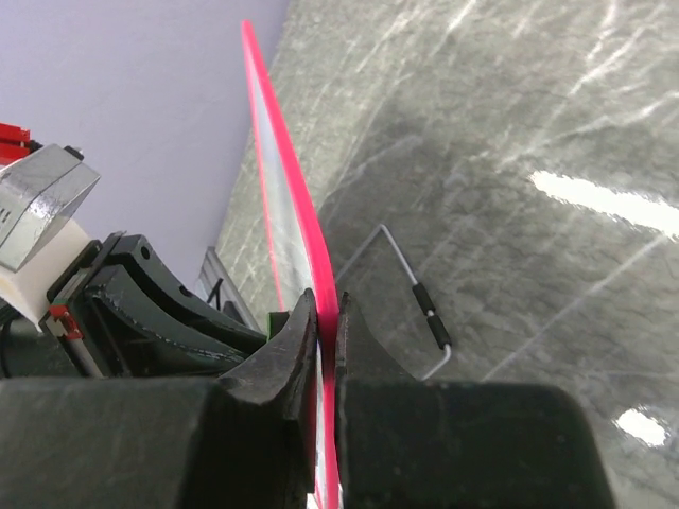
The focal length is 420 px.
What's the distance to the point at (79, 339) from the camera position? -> 18.8 cm
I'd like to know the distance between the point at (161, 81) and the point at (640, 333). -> 74.6 cm
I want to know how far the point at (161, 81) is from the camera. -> 69.5 cm
